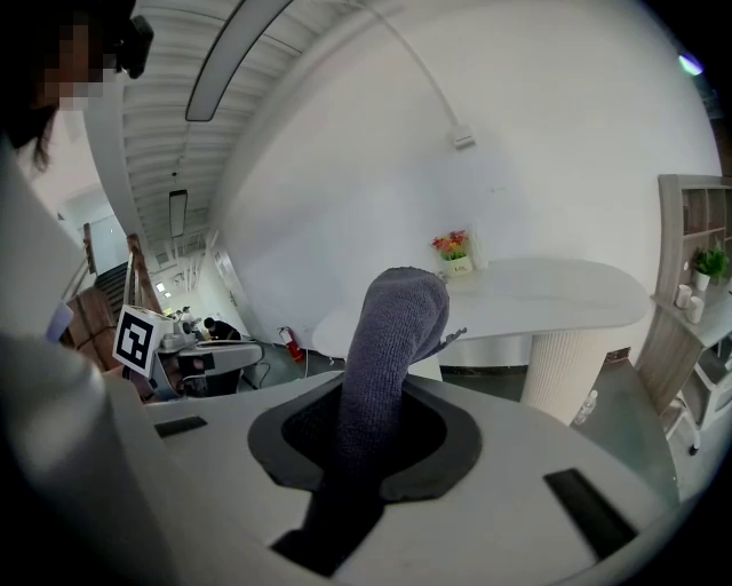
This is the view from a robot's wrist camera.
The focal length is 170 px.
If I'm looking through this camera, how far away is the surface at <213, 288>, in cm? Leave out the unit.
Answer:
345.6
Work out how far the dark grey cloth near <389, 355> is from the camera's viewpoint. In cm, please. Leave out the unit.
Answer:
8.2
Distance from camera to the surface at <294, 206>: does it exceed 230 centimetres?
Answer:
no
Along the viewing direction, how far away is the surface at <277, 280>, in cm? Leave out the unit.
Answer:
171.8
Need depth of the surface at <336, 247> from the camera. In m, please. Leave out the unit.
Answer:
1.146
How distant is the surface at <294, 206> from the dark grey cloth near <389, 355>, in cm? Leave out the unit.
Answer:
139.8
